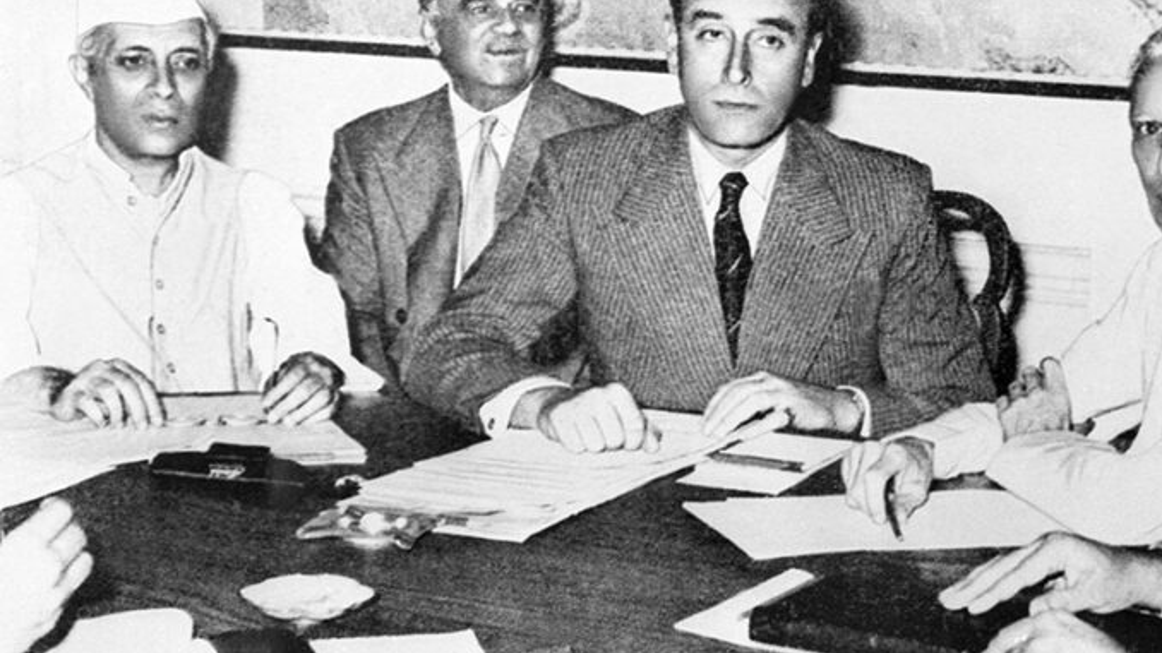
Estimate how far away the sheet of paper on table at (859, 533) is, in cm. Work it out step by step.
Edge pixels: (714, 531), (1050, 519)
Real size ≈ 31.4 cm
Apparent size = √((1050 − 714)² + (531 − 519)²) = 336 px
Focal length ≈ 1350 px
Distance from the camera = focal length × real size / apparent size = 1350 × 31.4 / 336 = 126.2 cm
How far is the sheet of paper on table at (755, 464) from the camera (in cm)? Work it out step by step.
Edge pixels: (678, 480), (853, 444)
Real size ≈ 19.5 cm
Apparent size = √((853 − 678)² + (480 − 444)²) = 179 px
Distance from the camera = focal length × real size / apparent size = 1350 × 19.5 / 179 = 147.1 cm
